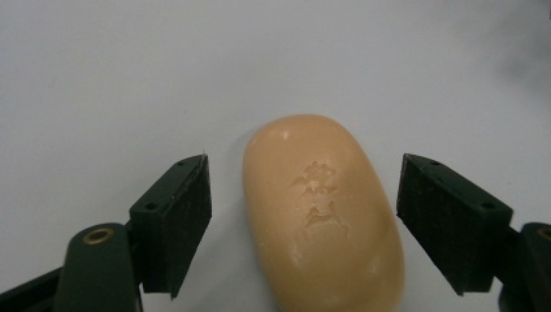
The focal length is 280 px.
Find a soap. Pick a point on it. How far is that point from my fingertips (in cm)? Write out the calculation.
Where the fingertips would meet: pixel (299, 174), depth ≈ 11.4 cm
Soap: pixel (328, 245), depth ≈ 10.3 cm
Ahead = object depth − fingertip depth = 10.3 − 11.4 = -1.1 cm
Right of the fingertips ≈ 1.0 cm
Down from the fingertips ≈ 2.5 cm
Distance = √(ahead² + right² + down²) = √((-1.1)² + 1.0² + 2.5²) = 2.9 cm
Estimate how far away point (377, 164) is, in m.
0.14
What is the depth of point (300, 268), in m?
0.10
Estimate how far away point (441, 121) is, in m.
0.16
